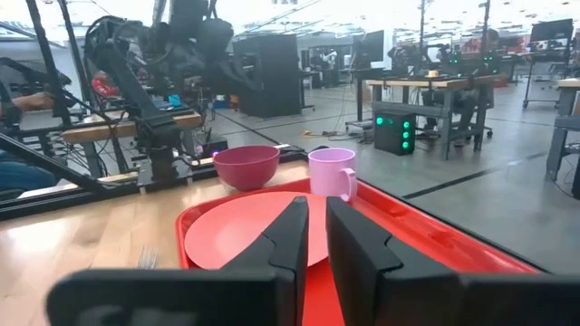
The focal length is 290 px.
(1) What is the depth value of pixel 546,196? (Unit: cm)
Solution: 236.9 cm
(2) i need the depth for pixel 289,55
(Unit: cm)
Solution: 562.1 cm
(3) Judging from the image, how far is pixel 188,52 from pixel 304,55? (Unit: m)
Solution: 5.728 m
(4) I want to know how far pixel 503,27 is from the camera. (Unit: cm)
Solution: 490.7 cm
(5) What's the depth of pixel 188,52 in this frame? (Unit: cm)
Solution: 52.6 cm
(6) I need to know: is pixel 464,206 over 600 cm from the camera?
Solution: no
